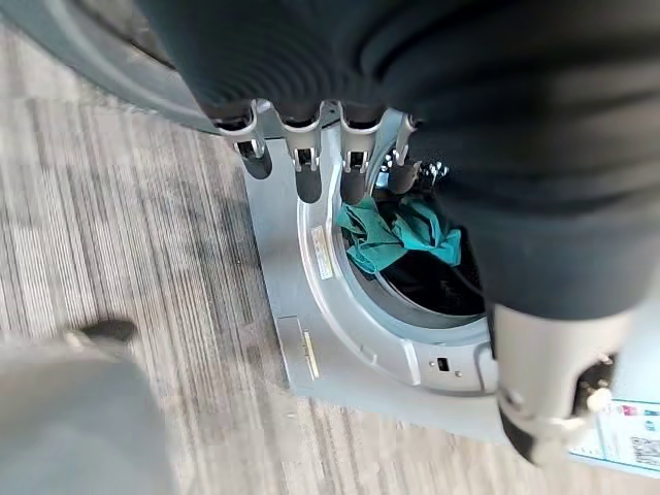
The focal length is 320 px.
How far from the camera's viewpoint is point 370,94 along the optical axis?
0.235ft

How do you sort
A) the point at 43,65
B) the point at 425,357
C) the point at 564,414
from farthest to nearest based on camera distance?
1. the point at 43,65
2. the point at 425,357
3. the point at 564,414

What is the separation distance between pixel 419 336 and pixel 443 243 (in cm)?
14.1

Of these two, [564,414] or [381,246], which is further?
[381,246]

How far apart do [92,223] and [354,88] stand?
607 millimetres

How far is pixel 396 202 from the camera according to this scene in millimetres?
492

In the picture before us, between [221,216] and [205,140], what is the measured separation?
158 millimetres

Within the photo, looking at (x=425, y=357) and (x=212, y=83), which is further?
(x=425, y=357)

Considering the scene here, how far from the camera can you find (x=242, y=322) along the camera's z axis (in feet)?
2.08

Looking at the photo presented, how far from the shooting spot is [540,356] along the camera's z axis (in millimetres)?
62

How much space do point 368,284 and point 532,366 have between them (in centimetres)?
43.1

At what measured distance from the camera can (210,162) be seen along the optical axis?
0.65 m

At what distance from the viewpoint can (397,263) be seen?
514 millimetres

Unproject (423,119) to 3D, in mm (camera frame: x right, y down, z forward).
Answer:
(16, -28, 61)

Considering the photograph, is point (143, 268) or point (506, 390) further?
point (143, 268)

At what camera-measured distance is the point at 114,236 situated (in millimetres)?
540

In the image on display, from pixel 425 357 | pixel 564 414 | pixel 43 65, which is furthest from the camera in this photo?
pixel 43 65

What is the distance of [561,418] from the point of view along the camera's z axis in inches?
2.55

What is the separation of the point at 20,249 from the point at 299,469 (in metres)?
0.61

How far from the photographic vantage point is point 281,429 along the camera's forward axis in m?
0.64

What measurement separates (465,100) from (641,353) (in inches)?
12.75

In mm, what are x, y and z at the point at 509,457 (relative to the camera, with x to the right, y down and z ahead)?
(567, 629, 1067)

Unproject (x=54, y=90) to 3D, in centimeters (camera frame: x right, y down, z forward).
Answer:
(-46.3, -28.8, 52.3)
